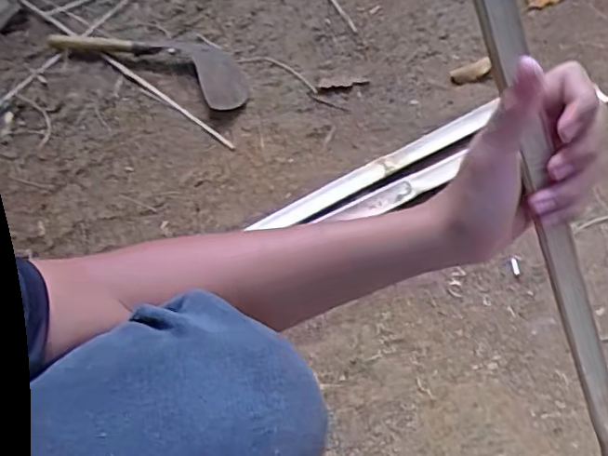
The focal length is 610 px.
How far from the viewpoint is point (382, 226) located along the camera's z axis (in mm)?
403

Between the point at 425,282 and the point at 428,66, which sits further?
the point at 428,66

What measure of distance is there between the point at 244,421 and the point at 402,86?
0.912 metres

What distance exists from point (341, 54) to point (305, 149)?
0.249 m

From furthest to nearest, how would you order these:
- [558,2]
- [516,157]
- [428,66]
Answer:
[558,2] → [428,66] → [516,157]

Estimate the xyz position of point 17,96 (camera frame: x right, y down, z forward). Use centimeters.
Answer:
(-49.7, -22.8, 105.9)

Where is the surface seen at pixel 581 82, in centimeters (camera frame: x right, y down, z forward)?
(16.1, -8.5, 35.6)

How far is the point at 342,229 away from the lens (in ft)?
1.342

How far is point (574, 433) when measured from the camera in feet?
2.485

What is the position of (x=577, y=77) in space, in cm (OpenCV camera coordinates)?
(16.0, -8.8, 35.7)

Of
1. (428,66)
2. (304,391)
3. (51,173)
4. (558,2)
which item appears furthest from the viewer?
(558,2)

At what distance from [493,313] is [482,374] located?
96mm

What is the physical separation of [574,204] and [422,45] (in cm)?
83.7

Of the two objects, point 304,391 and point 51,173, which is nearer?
point 304,391

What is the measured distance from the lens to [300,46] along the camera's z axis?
1.131 metres

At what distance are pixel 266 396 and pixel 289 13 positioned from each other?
39.02 inches

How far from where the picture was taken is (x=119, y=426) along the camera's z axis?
27.4cm

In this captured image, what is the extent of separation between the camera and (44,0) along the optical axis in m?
1.214

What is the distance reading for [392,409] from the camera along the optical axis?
2.526 feet

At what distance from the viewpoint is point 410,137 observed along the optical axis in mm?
1030

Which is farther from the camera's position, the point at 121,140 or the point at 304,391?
the point at 121,140

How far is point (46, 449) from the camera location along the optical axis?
0.946ft

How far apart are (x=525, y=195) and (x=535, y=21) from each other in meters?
0.898
